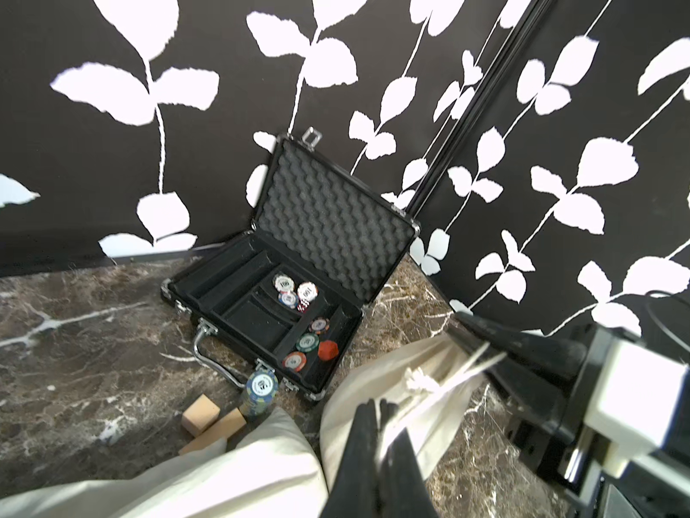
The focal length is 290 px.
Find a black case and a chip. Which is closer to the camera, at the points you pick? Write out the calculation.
Black case: pixel (329, 234), depth ≈ 57.8 cm
Chip: pixel (295, 360), depth ≈ 47.5 cm
Comparison: 47.5 < 57.8
Closer: chip
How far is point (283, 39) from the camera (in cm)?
42.7
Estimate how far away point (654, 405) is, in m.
0.105
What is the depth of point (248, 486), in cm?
27.4
